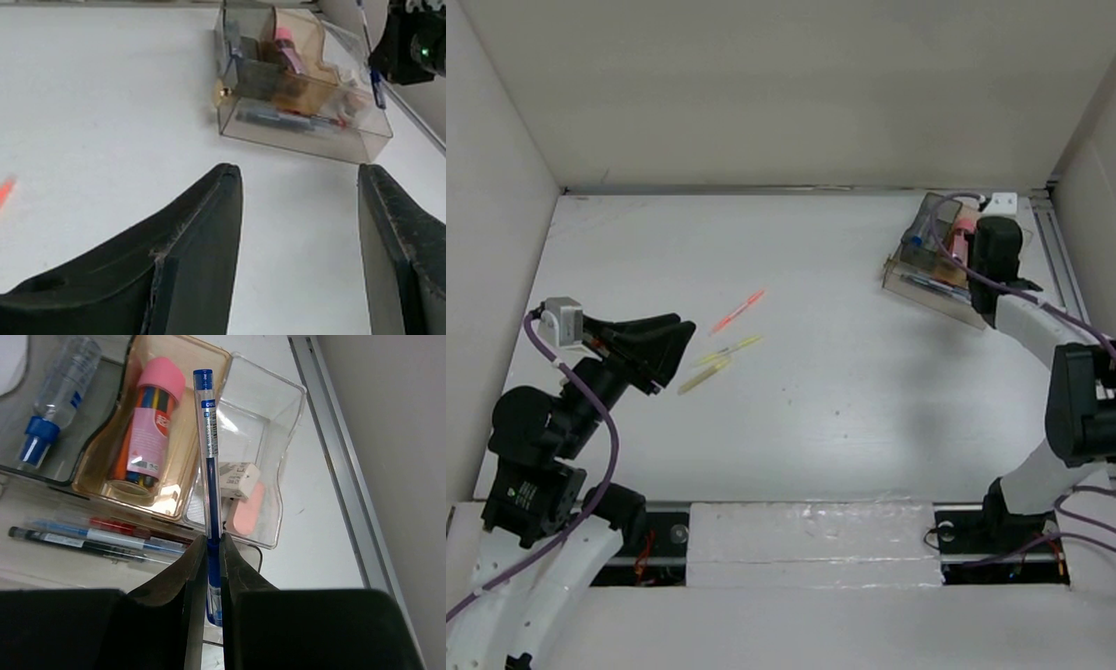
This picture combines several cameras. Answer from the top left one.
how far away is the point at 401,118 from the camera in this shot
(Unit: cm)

Approximately 90.4 centimeters.

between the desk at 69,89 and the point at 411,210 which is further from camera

the desk at 69,89

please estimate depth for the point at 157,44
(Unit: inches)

The point at 157,44 sits about 31.4 inches away.

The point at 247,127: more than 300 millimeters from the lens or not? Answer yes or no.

yes

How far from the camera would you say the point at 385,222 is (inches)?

Approximately 3.9 inches.

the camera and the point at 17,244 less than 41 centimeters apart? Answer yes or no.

no

